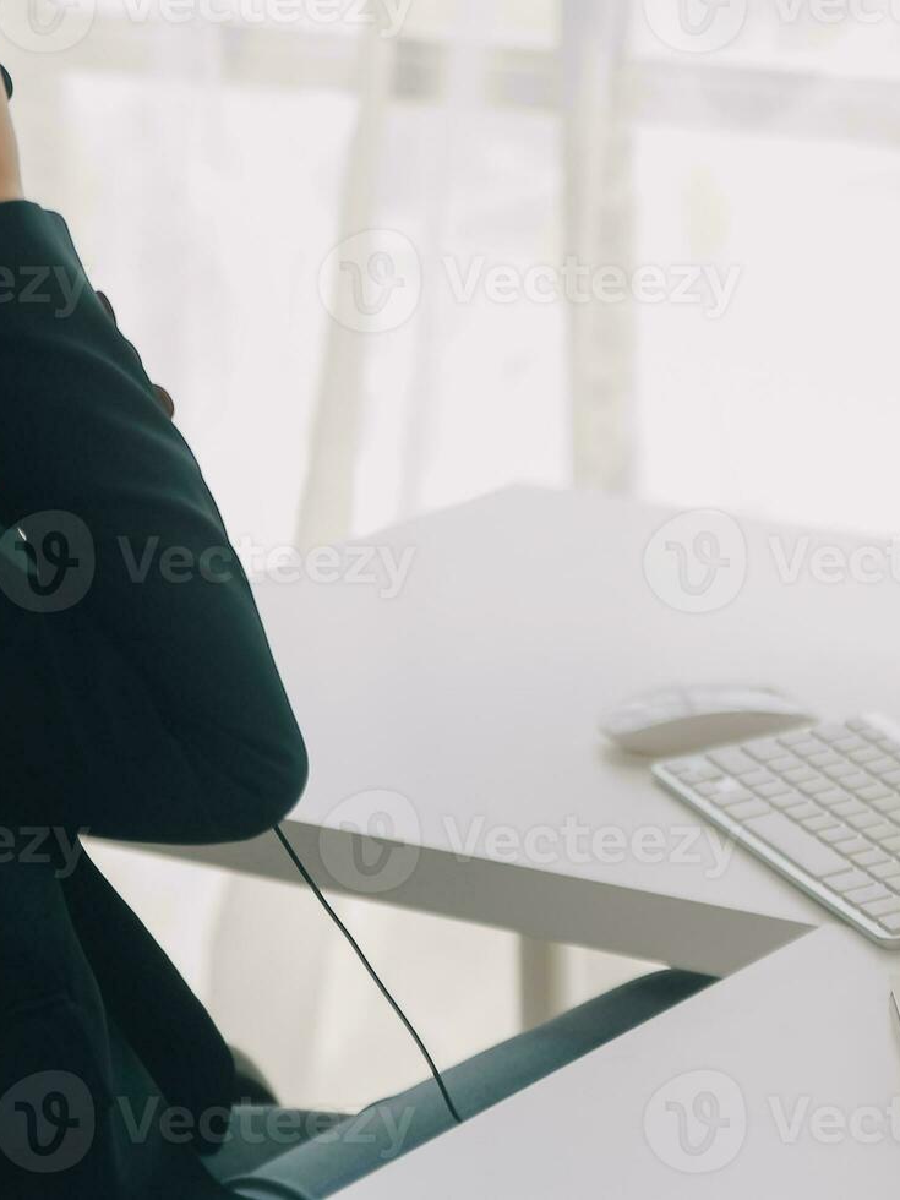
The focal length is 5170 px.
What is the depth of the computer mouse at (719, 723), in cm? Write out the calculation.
Endpoints: (605, 737), (789, 696)
True size ≈ 7.9 cm
Size in pixels = sqrt((789 - 605)^2 + (737 - 696)^2) = 189 px
Depth = focal length * true size / size in pixels = 5170 * 7.9 / 189 = 216.1 cm
